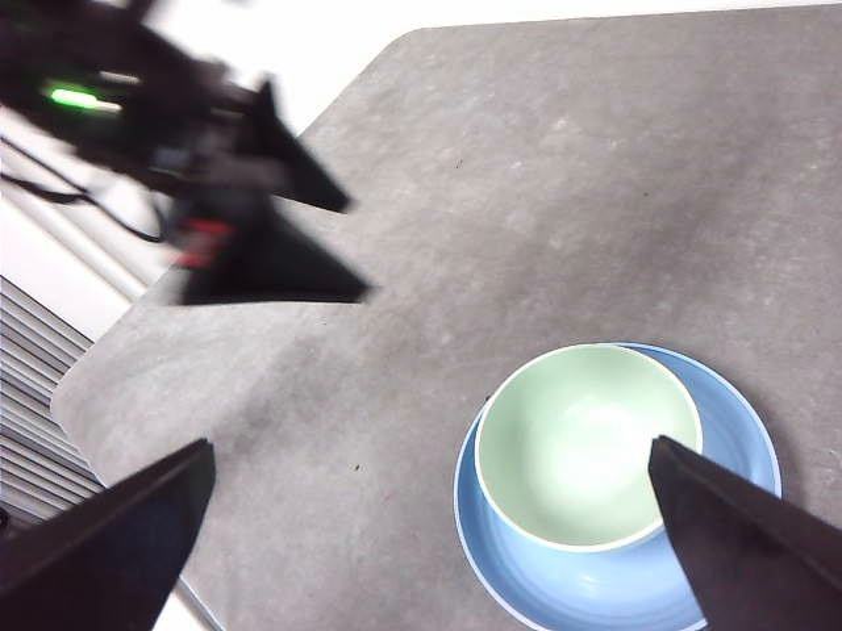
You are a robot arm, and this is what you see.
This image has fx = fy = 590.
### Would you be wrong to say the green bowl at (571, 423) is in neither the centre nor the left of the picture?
No

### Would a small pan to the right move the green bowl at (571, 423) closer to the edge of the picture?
No

